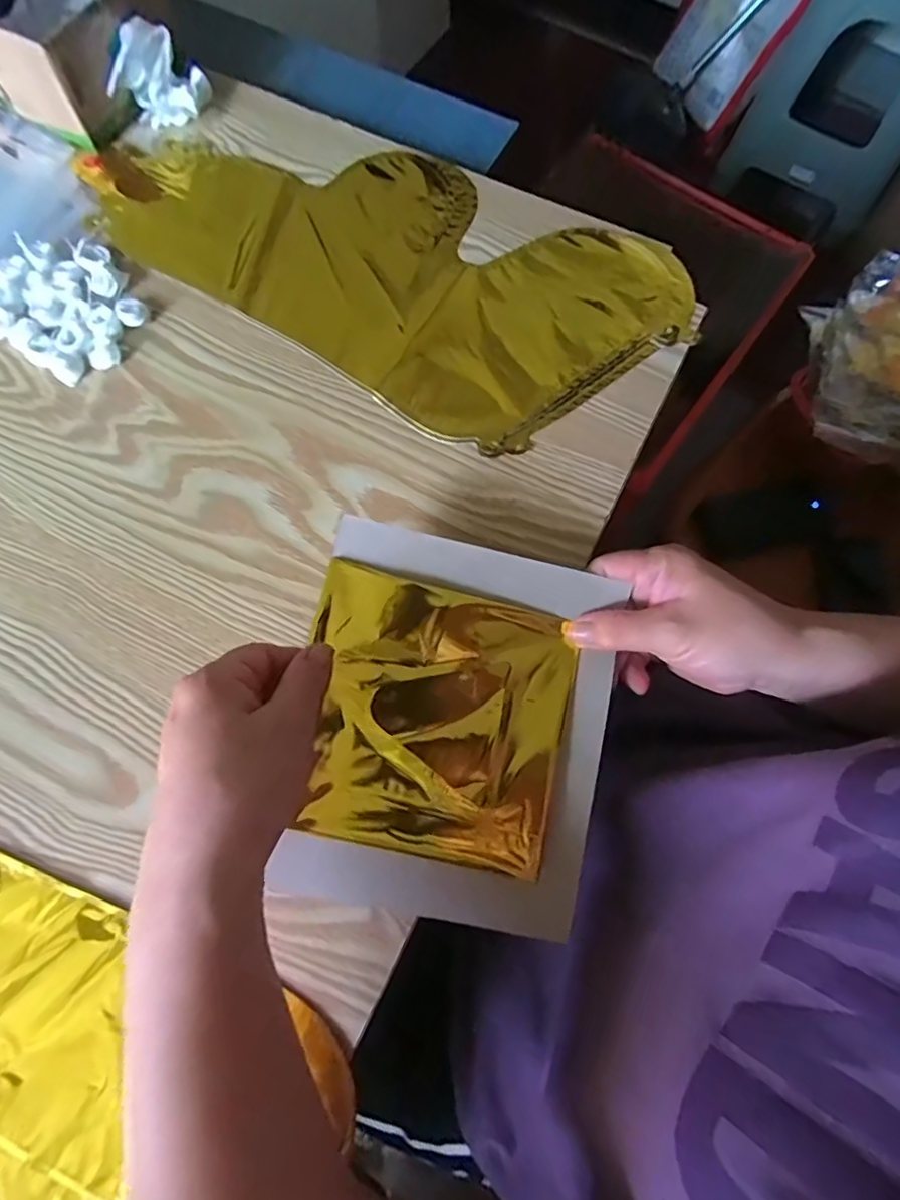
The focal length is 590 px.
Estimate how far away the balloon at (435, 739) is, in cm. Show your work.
Opposite edges: (460, 591), (405, 855)
Actual size: about 14.0 cm
Size in pixels = sqrt((460 - 405)^2 + (855 - 591)^2) = 270 px
Depth = focal length * actual size / size in pixels = 590 * 14.0 / 270 = 30.6 cm
